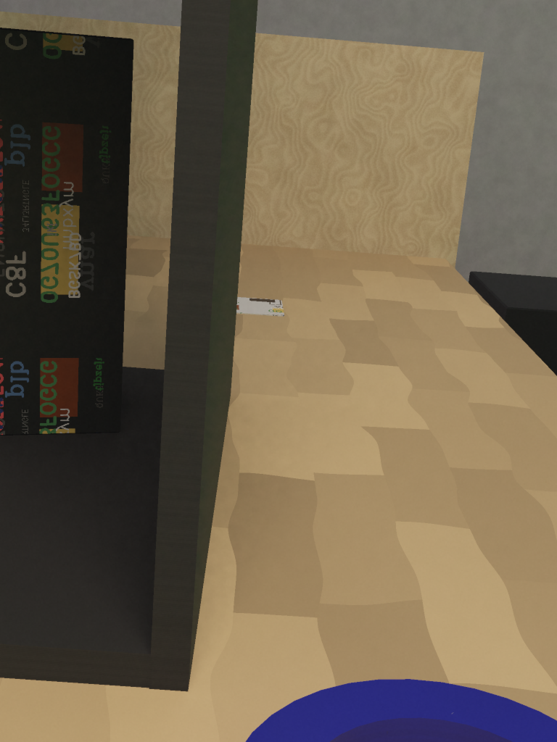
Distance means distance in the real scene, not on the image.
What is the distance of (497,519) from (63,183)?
260 millimetres

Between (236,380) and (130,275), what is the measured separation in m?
0.303

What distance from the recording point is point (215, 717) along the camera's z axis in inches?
12.67

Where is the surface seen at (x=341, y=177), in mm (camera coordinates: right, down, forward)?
(69, -211, 1099)

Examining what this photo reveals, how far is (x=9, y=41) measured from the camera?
442 millimetres

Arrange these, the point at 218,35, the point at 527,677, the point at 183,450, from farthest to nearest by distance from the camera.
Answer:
the point at 527,677 → the point at 183,450 → the point at 218,35

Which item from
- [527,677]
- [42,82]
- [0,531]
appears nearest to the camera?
[527,677]

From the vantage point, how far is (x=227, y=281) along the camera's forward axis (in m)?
0.410

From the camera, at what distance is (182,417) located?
305mm

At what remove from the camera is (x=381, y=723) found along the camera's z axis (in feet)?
0.948

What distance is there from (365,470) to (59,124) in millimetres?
230

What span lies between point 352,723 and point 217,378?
14.7 cm

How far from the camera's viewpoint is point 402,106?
107.8 centimetres

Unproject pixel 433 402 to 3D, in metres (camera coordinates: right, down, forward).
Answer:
(0.099, 0.020, 0.642)

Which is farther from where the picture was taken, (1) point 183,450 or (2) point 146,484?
(2) point 146,484

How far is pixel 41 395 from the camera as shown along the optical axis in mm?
496

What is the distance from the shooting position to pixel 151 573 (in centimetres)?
38.0

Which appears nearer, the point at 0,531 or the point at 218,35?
the point at 218,35

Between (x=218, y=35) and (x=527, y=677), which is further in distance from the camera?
(x=527, y=677)

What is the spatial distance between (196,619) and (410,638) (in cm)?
8.2

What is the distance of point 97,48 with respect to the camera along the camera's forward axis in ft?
1.487

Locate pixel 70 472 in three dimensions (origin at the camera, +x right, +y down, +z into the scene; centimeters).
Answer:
(-9.6, 4.7, 46.3)

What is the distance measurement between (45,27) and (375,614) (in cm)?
84.3
